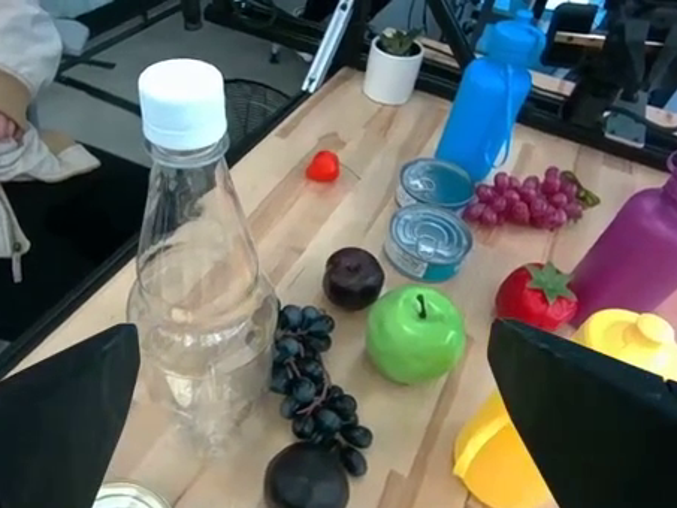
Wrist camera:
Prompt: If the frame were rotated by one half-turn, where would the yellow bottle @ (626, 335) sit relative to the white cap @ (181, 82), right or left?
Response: left

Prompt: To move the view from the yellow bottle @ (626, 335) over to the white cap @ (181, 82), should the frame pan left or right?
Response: left

